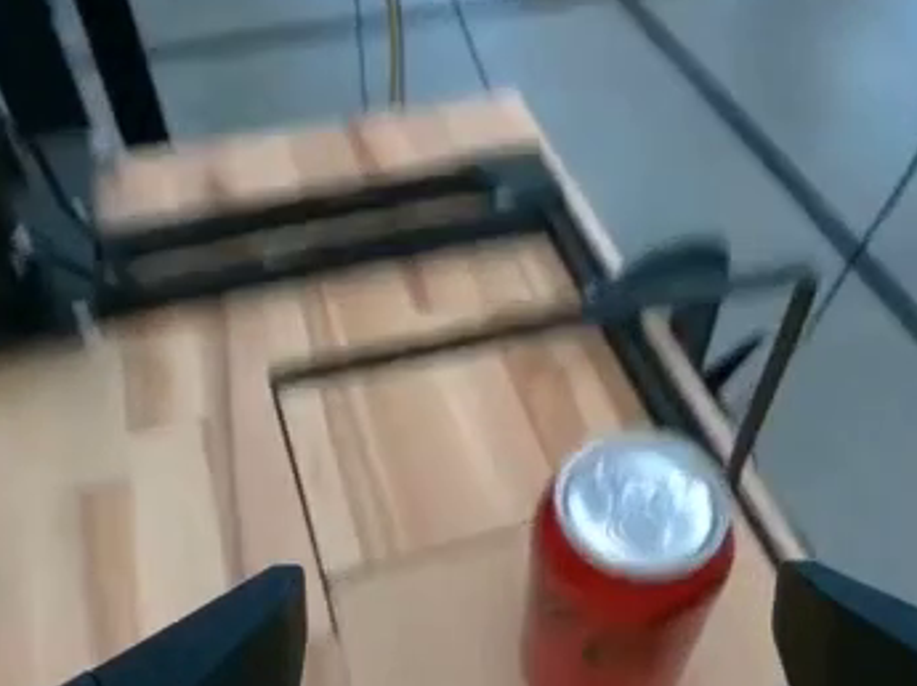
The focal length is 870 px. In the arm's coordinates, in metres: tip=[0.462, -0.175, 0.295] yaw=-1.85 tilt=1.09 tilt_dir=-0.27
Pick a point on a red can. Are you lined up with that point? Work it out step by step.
Red can: at (631, 575)
Spot straight below the gripper: below the image
Offset right in the image ≈ 0.037 m
Offset up in the image ≈ 0.086 m
Image right, in the arm's axes = (cos(yaw), sin(yaw)) = (cos(-1.85), sin(-1.85)) = (-0.276, -0.961)
Image up, in the arm's axes = (-sin(yaw), cos(yaw)) = (0.961, -0.276)
Move = offset right · image right + offset up · image up = 0.037 · (-0.276, -0.961) + 0.086 · (0.961, -0.276) = (0.072, -0.059) m
New position = tip + move = (0.462, -0.175) + (0.072, -0.059) = (0.534, -0.234) m
Length of the move = √(0.072² + (-0.059)²) = 0.093 m
Lined up (within 0.02 m)? 0.093 ≥ 0.02, so no
